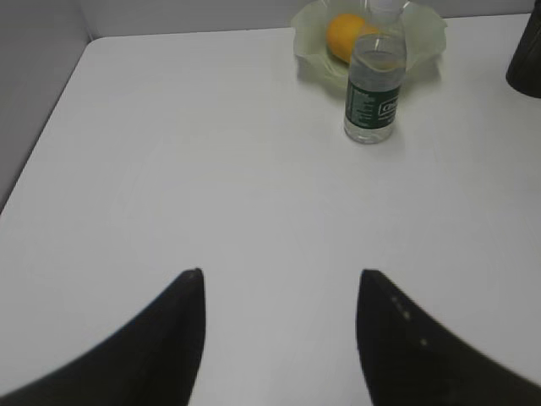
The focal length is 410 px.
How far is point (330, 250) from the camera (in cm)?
40.3
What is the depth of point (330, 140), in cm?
50.7
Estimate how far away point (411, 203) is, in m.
0.436
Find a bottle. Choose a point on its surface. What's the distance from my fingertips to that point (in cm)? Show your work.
Where the fingertips would meet: pixel (278, 298), depth: about 12.0 cm
Bottle: pixel (378, 57), depth: about 42.3 cm
Ahead = object depth - fingertip depth = 42.3 - 12.0 = 30.3 cm
Right of the fingertips: about 10.7 cm
Down from the fingertips: about -16.5 cm
Total distance = sqrt(ahead^2 + right^2 + down^2) = sqrt(30.3^2 + 10.7^2 + (-16.5)^2) = 36.1 cm
